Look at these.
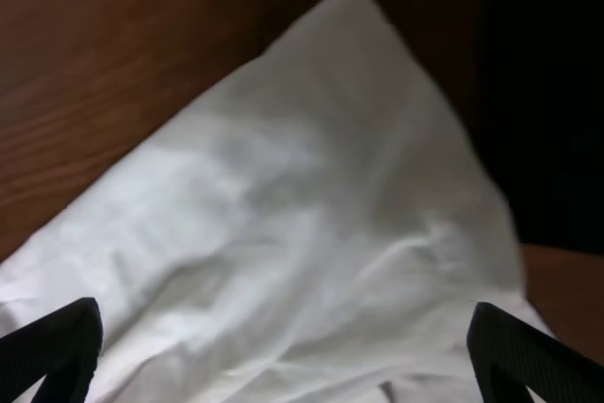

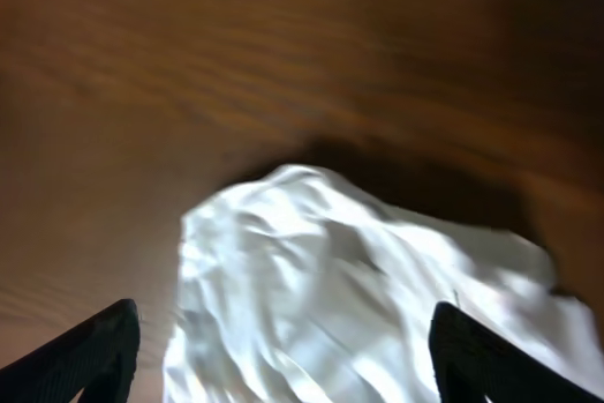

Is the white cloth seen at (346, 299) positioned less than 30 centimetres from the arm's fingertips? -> Yep.
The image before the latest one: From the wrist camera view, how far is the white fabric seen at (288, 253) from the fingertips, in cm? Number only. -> 5.4
